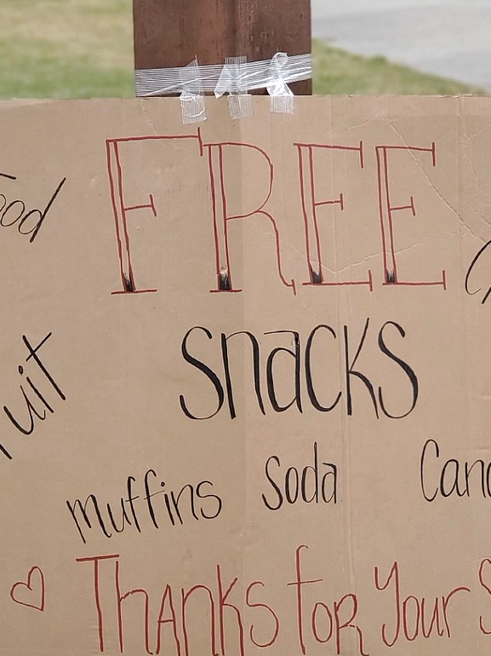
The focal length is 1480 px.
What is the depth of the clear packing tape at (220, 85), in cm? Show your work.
Opposite edges: (135, 95), (312, 76)
True span ≈ 32.7 cm
Span in the image = √((312 - 135)² + (95 - 76)²) = 178 px
Depth = focal length · true span / span in the image = 1480 · 32.7 / 178 = 271.9 cm
